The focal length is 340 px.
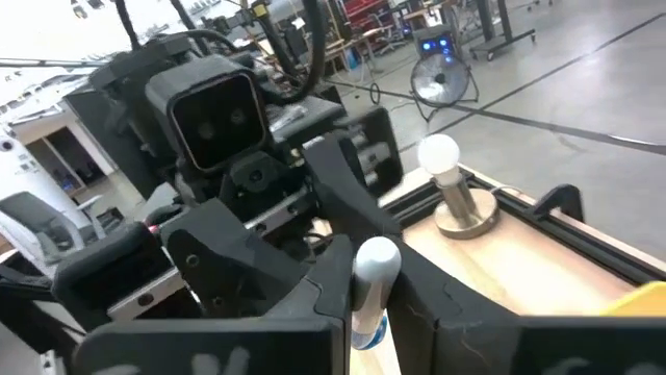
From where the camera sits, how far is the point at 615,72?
8.568 feet

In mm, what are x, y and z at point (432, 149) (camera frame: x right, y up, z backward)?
(138, 56, -476)

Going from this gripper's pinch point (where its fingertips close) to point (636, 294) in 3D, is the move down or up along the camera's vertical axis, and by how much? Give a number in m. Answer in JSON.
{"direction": "down", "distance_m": 0.069}

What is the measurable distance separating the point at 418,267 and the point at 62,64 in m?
4.813

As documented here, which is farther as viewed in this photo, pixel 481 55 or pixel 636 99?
pixel 481 55

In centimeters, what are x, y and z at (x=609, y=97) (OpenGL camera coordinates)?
(192.6, 64.3, -234.3)

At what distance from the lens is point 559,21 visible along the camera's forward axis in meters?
4.233

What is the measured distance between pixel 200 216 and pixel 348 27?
494.6 cm

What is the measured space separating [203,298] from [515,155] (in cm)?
244.1

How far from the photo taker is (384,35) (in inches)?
181.92

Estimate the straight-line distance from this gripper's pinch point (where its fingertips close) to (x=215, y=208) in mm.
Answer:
74

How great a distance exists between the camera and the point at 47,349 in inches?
20.40

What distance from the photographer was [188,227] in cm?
14.1

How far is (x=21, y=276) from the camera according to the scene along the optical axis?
48.6 centimetres

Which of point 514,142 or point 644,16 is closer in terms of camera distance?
point 514,142

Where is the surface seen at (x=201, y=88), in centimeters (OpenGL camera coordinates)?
(-6.4, 4.9, -16.3)

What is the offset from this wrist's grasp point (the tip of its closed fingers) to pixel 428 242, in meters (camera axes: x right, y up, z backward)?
(0.139, -0.065, -0.427)

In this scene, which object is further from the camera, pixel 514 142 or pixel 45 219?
pixel 45 219

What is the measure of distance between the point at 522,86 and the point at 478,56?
1.492 metres

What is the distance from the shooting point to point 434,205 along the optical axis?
593 millimetres

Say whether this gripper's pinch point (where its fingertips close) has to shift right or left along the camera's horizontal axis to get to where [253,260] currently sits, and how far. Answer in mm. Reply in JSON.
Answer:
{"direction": "left", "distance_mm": 42}

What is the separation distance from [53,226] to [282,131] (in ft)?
9.651

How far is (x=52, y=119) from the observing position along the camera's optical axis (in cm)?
370.7

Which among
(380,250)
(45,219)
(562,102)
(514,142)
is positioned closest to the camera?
(380,250)

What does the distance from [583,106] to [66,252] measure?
14.028 ft

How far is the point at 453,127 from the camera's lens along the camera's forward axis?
9.862 ft

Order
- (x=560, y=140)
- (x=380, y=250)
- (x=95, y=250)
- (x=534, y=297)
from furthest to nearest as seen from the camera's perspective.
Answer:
(x=560, y=140) → (x=534, y=297) → (x=95, y=250) → (x=380, y=250)
